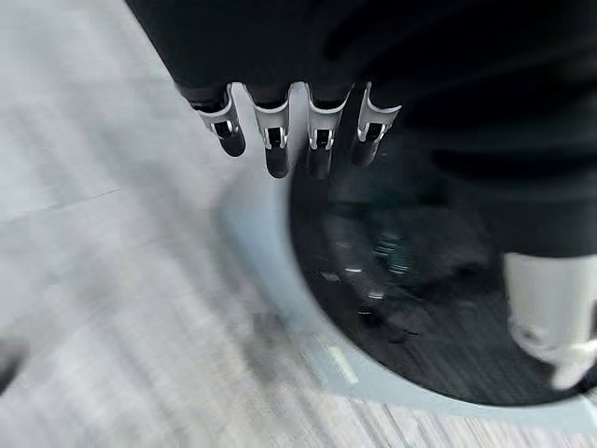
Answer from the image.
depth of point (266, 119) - 12 centimetres
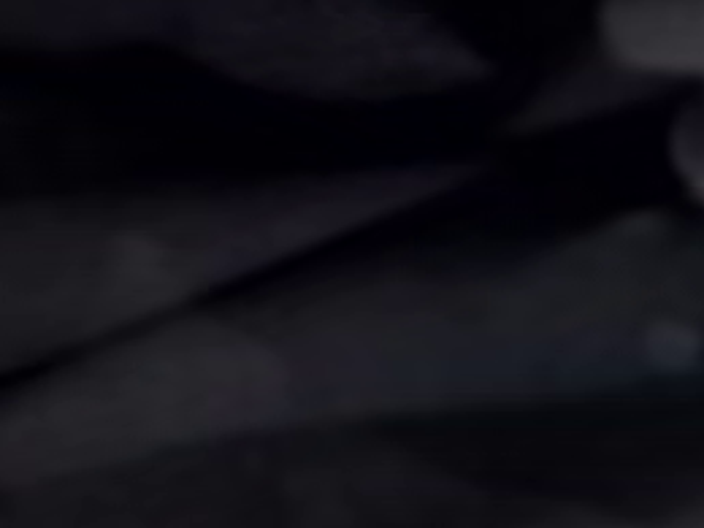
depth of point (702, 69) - 7 centimetres
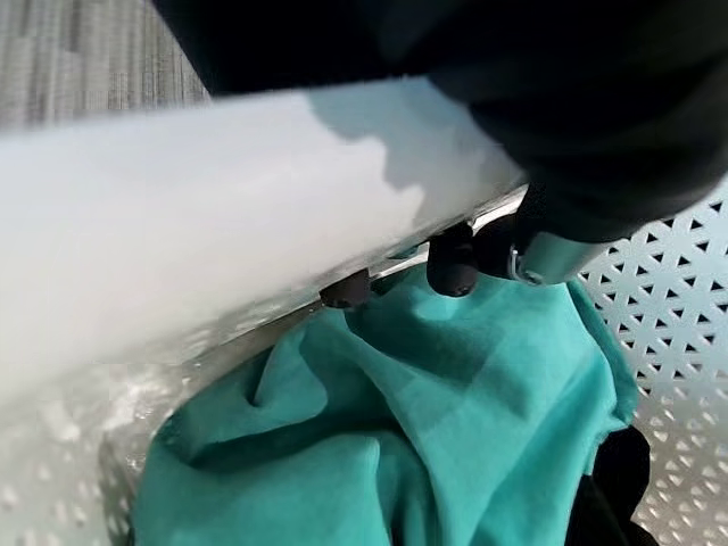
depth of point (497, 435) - 12 centimetres
